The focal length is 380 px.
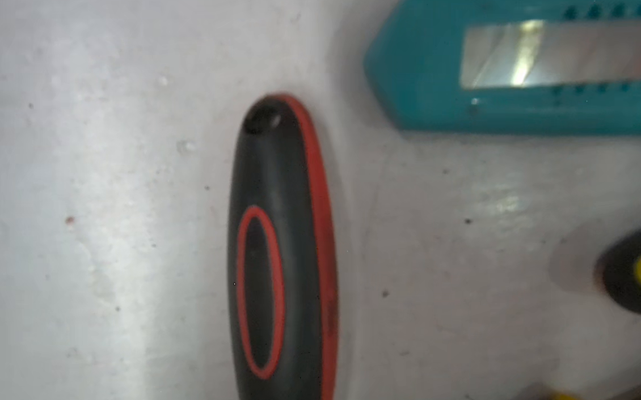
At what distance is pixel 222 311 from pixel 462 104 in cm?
6.4

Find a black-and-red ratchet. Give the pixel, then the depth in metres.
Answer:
(282, 287), 0.068 metres

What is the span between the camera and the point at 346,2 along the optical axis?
8.3cm

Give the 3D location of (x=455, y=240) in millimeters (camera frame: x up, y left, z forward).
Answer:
(-9, -30, 93)

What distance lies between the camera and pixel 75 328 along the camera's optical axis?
0.257 feet

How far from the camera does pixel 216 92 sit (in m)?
0.08

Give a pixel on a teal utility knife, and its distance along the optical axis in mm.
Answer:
(597, 58), 84 mm

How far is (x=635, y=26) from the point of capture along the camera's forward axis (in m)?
0.08

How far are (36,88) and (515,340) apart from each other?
121 mm

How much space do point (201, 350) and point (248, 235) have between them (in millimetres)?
34

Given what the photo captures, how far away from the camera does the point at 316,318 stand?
6.9 centimetres

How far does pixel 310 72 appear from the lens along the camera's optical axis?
8.3cm

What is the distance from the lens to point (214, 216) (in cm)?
8.2

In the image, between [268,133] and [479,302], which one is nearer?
[268,133]

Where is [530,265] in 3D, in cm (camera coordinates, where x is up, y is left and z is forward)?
(-1.5, -4.8, 9.7)

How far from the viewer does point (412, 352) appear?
94 mm
